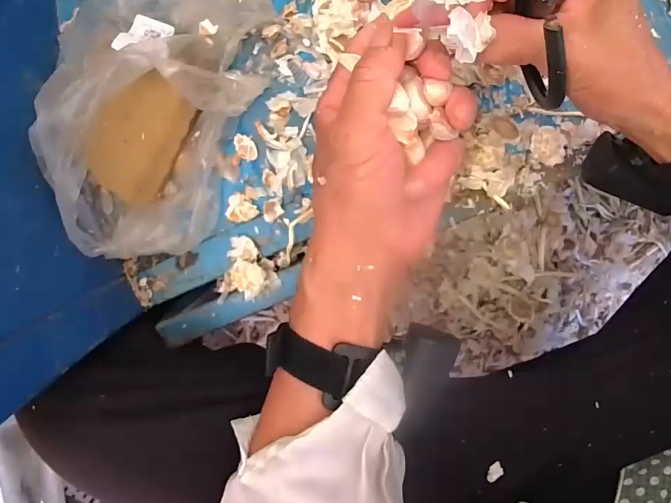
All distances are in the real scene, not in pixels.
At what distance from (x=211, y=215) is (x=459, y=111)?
0.173m

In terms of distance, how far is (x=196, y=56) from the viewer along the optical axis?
0.241 meters

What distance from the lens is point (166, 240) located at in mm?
269

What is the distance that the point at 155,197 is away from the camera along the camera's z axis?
0.280 metres

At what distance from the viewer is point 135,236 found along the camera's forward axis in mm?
267

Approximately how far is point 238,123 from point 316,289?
0.133m

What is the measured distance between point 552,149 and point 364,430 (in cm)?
21.5

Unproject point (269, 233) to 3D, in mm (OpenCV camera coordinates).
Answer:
(-44, -11, 291)

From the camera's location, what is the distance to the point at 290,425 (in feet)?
0.719

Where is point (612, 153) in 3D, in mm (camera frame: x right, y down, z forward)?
(161, -57, 217)

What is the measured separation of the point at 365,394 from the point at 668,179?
0.196m

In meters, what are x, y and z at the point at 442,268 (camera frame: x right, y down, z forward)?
(0.116, 0.019, 0.471)

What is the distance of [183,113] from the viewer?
25.6 cm

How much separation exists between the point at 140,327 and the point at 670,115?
0.346m

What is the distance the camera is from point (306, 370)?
21.8 cm

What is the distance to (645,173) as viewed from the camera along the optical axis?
0.649 ft

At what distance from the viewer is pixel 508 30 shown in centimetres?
16.0
